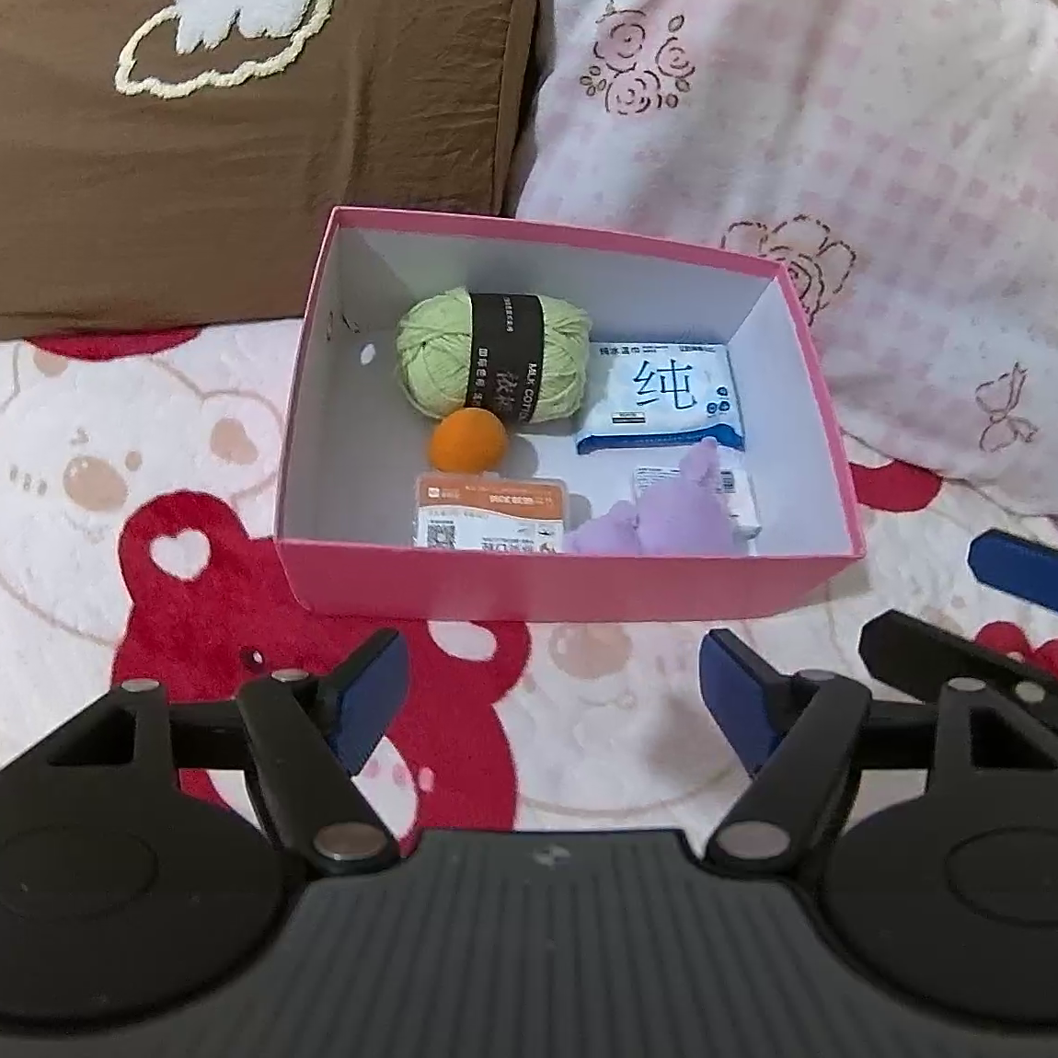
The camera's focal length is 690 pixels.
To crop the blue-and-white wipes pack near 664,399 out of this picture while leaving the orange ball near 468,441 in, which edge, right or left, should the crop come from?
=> right
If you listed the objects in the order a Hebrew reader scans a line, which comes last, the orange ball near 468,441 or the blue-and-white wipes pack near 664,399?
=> the orange ball
